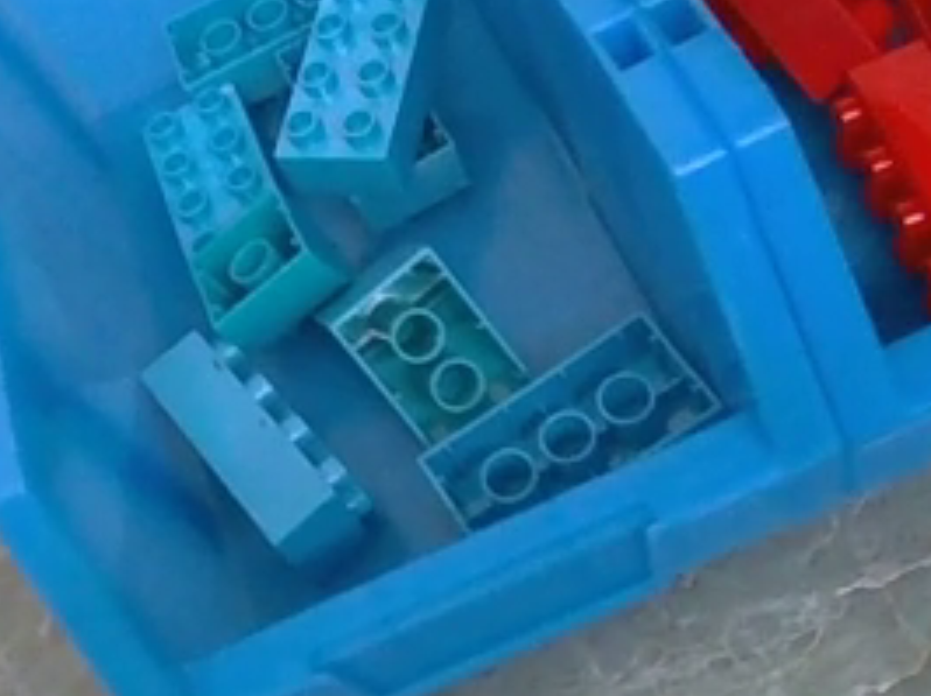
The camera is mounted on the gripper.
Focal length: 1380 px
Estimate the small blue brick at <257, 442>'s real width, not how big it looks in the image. The width of the small blue brick at <257, 442> is 24 millimeters.
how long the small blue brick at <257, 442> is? Judging from the image, the small blue brick at <257, 442> is about 67 millimeters long.
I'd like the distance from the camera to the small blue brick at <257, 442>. The distance from the camera to the small blue brick at <257, 442> is 331 millimeters.
